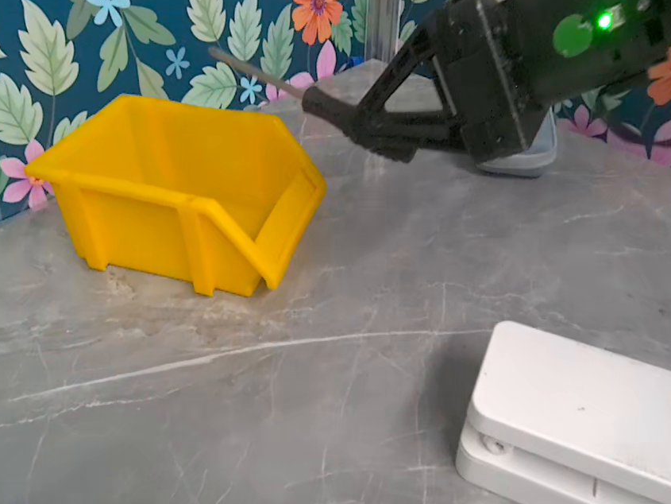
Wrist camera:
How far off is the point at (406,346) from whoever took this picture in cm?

35.3

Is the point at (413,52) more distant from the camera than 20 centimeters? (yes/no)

yes

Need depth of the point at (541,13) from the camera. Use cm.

23.3

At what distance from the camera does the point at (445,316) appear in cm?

37.4

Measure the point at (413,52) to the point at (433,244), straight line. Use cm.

19.9

